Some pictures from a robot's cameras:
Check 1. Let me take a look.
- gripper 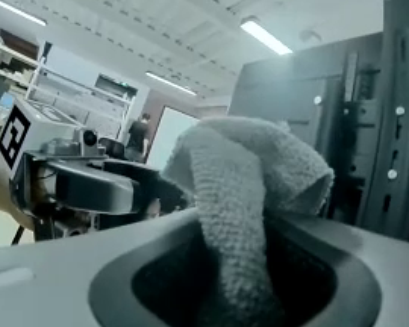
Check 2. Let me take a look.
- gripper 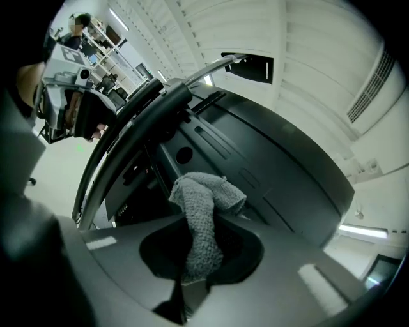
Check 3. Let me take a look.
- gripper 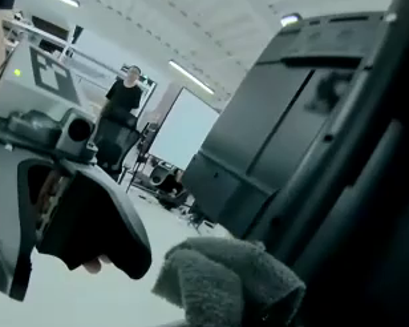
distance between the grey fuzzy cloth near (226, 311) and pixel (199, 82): 505.4 centimeters.
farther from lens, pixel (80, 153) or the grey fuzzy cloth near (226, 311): Pixel (80, 153).
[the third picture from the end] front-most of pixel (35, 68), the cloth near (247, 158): The cloth near (247, 158).
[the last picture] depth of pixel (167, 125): 253.4 centimeters.
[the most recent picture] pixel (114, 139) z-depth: 243.4 centimeters.
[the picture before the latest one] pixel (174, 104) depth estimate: 16.3 centimeters.
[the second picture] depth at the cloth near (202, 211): 8.3 centimeters.
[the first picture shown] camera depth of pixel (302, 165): 9.6 centimeters.
